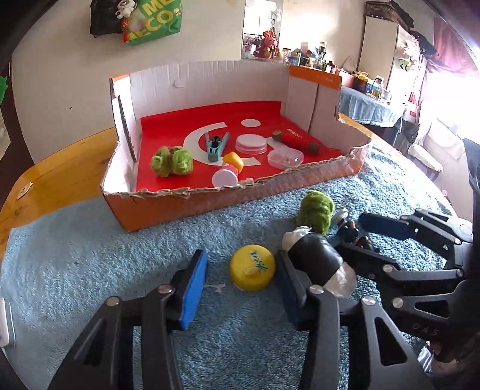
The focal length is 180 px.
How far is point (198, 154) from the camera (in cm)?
20.9
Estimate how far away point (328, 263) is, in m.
0.10
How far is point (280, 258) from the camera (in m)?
0.11
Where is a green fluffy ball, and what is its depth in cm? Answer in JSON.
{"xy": [317, 206], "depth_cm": 13.0}
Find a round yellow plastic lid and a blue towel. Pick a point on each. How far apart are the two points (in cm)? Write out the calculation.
Round yellow plastic lid: at (252, 264), depth ≈ 11.0 cm
Blue towel: at (224, 344), depth ≈ 8.6 cm
Difference in the image plane ≈ 4.8 cm
Depth difference = 11.0 - 8.6 = 2.4 cm
Total distance = √(difference in the image plane² + depth difference²) = √(4.8² + 2.4²) = 5.4 cm
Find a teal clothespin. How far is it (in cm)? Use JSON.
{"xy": [215, 146], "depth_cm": 20.9}
